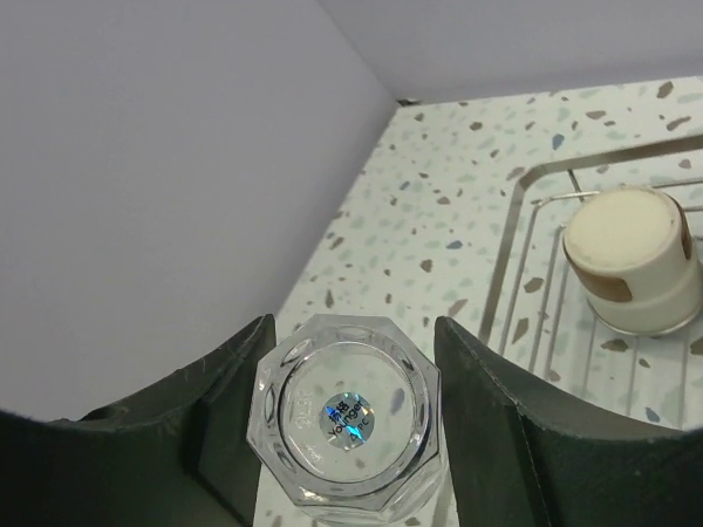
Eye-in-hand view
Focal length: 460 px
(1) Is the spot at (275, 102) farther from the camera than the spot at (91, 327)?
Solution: Yes
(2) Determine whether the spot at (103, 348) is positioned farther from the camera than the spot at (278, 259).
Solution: No
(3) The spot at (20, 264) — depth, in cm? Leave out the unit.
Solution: 49.7
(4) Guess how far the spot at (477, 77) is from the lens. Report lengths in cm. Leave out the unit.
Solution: 60.7
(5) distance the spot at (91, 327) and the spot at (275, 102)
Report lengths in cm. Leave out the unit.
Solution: 37.3
